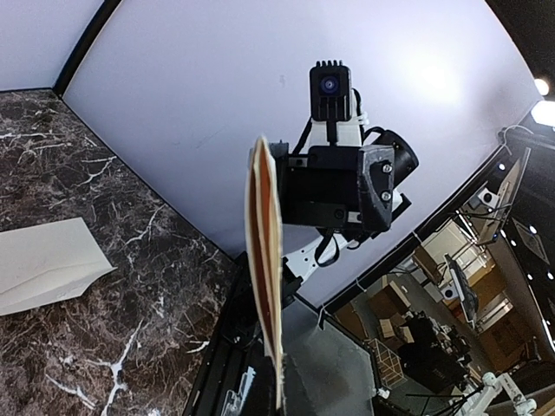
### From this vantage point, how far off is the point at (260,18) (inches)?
23.0 inches

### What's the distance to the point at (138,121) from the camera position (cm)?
69.4 centimetres

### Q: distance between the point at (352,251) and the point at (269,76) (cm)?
48.3 centimetres

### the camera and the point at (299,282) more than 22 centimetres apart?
Yep

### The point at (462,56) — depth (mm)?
547 millimetres

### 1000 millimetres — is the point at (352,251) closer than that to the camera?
Yep

